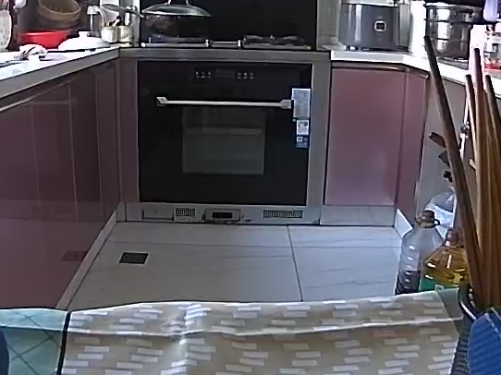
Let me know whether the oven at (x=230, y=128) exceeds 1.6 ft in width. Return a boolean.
true
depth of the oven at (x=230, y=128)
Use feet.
8.1
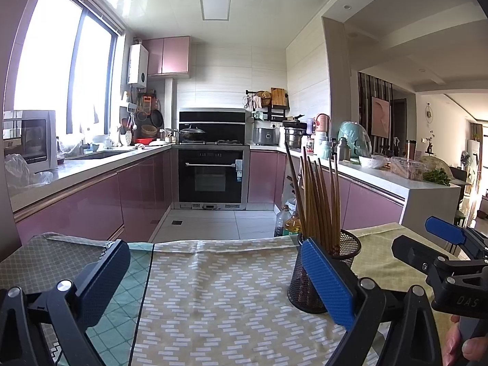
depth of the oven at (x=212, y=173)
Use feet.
8.1
